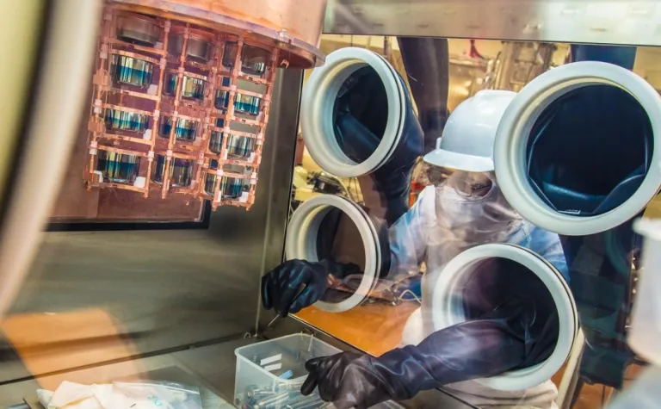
Query: How much distance separates the camera from the white hard hat at column 472, row 133 in meters?
Result: 1.98 metres.
Query: Guess how far point column 591, row 147 is from the lens. Use meters.
Result: 1.86 metres.
Query: Point column 614, row 288 is how far from the camera in meters?
Result: 1.79 metres.
Query: What's the as-the-crow-flies distance from point column 614, row 288 to the white hard hat at column 472, row 133 in meters?
Result: 0.49 metres.
Query: Give me the range from the camera to point column 450, row 299. Use meters.
Result: 2.05 metres.
Query: How far does the camera sit from point column 342, row 185 in meters?
Result: 2.33 metres.
Query: How far is point column 591, row 147 to point column 342, row 185 in meters?
Result: 0.74 metres.
